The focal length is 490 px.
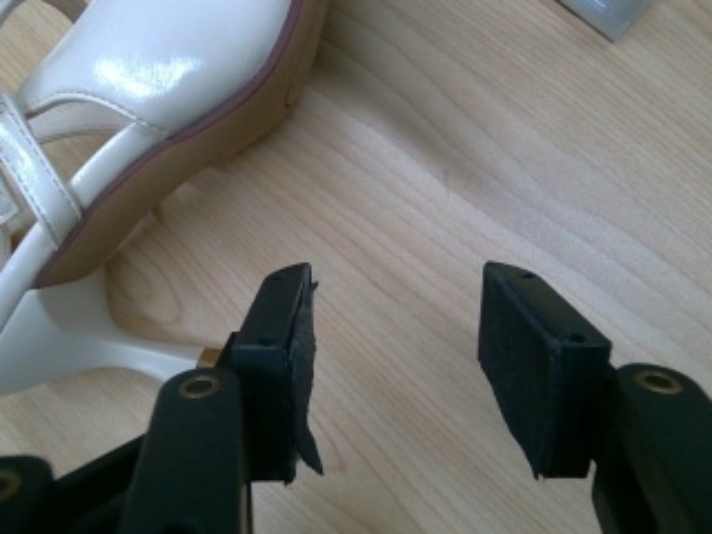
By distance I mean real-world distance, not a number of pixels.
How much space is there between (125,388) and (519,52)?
0.193 metres

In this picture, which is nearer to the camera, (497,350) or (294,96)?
(497,350)

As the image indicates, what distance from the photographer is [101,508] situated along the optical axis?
61 millimetres

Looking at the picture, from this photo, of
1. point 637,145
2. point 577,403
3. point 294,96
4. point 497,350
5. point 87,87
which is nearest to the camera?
point 577,403

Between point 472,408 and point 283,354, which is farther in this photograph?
point 472,408

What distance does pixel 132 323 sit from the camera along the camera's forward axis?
6.80 inches

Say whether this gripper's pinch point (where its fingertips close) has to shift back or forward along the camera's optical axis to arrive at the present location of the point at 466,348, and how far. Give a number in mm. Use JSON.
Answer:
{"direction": "forward", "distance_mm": 57}

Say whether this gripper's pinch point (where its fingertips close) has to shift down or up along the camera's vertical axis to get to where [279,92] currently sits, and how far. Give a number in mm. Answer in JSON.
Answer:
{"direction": "up", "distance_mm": 55}

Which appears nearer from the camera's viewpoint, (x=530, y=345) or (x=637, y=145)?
(x=530, y=345)

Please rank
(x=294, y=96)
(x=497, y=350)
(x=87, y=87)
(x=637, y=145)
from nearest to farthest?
(x=497, y=350) < (x=87, y=87) < (x=294, y=96) < (x=637, y=145)

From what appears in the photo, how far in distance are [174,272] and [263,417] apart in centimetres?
11.6

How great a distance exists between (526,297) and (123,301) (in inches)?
5.69

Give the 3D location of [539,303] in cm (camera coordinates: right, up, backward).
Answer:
(3.1, -0.6, -8.3)

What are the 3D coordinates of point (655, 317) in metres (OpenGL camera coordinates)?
(0.106, -0.018, -0.170)

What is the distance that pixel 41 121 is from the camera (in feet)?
0.532

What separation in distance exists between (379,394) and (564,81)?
13.8 cm

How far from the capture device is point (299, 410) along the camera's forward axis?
7.8cm

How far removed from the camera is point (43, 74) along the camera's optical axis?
121mm

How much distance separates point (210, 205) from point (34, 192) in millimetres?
67

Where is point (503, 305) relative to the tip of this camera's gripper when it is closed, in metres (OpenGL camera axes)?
(0.019, -0.001, 0.021)

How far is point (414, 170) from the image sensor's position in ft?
0.592

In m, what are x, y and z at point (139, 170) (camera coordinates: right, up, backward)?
(-0.057, 0.026, -0.127)

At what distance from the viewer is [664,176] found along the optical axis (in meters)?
0.179

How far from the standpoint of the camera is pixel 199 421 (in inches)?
2.44

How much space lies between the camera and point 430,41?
18.9 centimetres

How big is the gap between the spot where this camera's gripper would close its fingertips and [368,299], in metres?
0.061

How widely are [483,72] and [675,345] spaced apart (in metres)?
0.122
